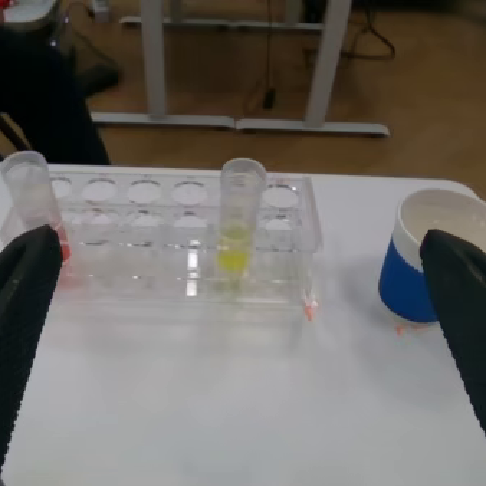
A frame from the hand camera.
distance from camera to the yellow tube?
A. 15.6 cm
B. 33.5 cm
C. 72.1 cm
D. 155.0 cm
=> B
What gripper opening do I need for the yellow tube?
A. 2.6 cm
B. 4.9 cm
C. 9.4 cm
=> A
